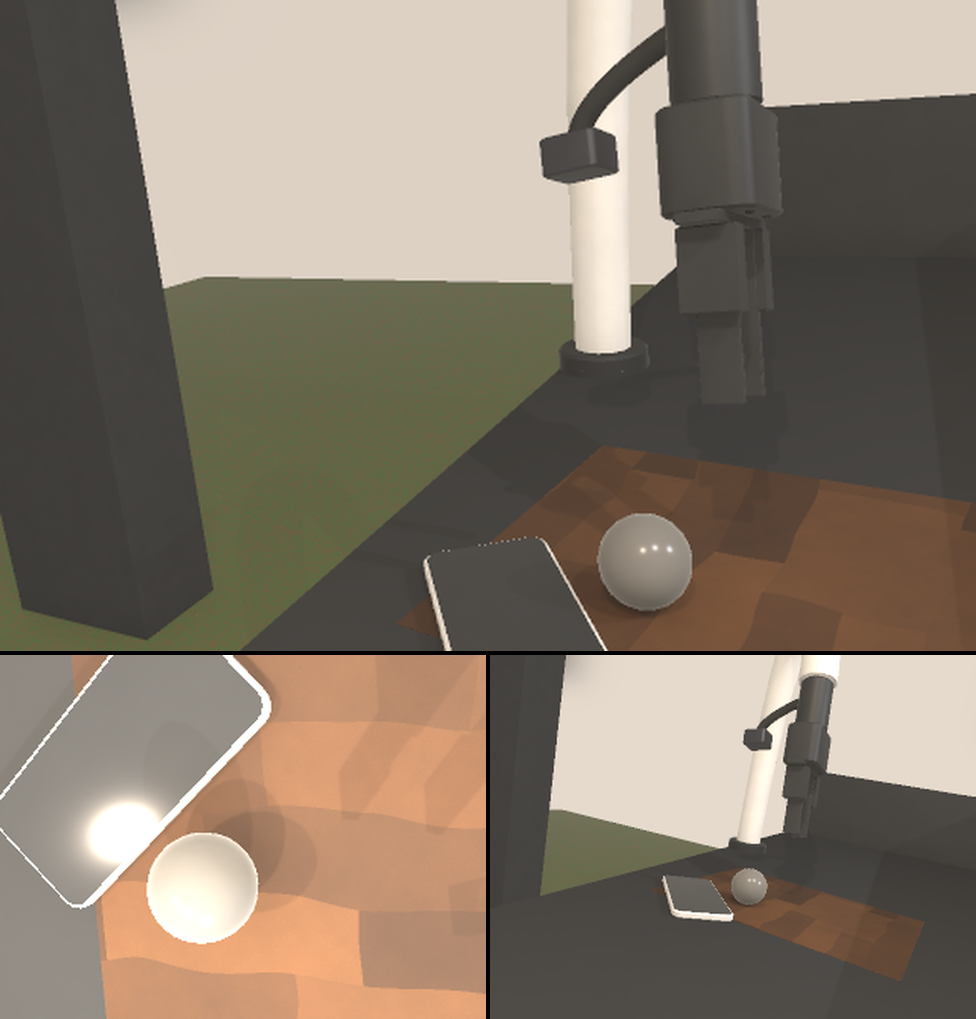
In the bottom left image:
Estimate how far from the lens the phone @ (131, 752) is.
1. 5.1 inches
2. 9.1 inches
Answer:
2
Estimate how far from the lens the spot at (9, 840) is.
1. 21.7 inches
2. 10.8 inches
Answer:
2
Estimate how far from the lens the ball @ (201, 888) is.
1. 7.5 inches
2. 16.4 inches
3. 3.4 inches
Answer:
1
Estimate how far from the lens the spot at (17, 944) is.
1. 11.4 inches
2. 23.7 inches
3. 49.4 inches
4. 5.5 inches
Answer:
1
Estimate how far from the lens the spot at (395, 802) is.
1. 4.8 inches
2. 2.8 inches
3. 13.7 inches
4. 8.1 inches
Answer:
4
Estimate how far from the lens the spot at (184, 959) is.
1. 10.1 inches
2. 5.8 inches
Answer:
1
